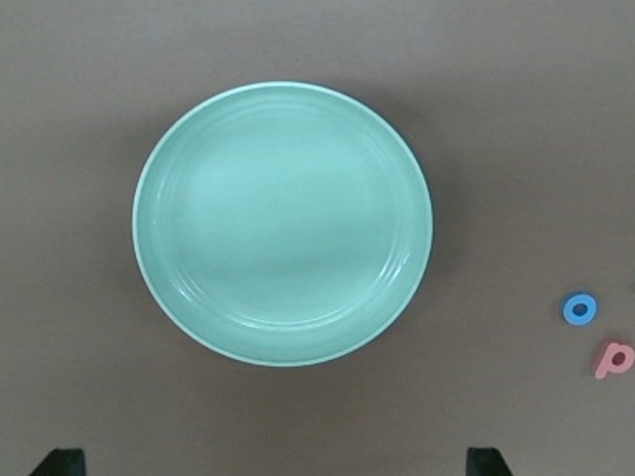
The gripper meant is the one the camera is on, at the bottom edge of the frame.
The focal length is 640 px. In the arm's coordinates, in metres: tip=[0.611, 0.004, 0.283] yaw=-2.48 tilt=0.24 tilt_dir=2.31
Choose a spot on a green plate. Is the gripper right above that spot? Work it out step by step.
Green plate: pixel (282, 204)
Spot straight below the gripper: (293, 174)
Offset right in the picture ≈ -0.008 m
Offset up in the picture ≈ -0.020 m
Picture right, in the arm's axes = (cos(yaw), sin(yaw)) = (cos(-2.48), sin(-2.48)) = (-0.789, -0.614)
Picture up, in the arm's axes = (-sin(yaw), cos(yaw)) = (0.614, -0.789)
Move = offset right · picture right + offset up · picture up = -0.008 · (-0.789, -0.614) + (-0.020) · (0.614, -0.789) = (-0.006, 0.021) m
Goal = tip + move = (0.611, 0.004) + (-0.006, 0.021) = (0.605, 0.025) m
Distance to move = √((-0.006)² + 0.021²) = 0.022 m
Lined up (within 0.02 m)? 0.022 ≥ 0.02, so no
